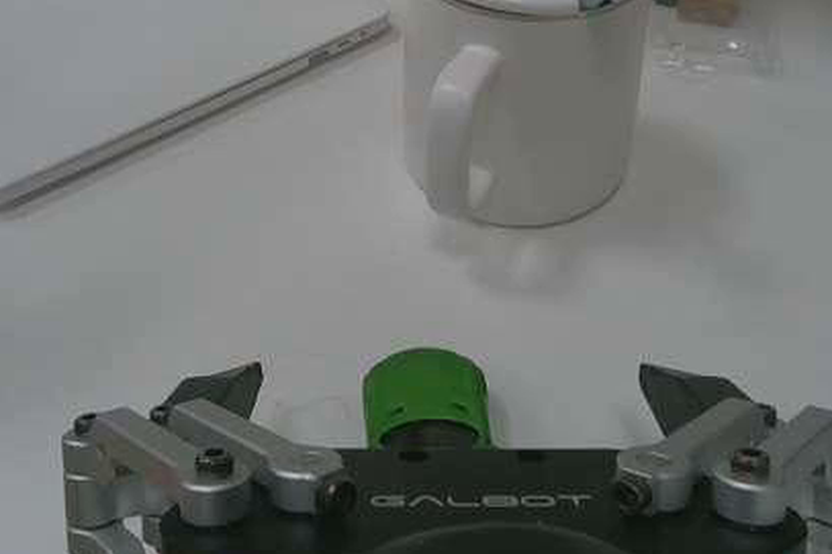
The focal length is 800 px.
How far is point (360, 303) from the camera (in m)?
0.281
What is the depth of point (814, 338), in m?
0.269
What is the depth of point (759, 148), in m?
0.342
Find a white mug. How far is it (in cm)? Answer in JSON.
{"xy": [520, 78], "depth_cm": 26.2}
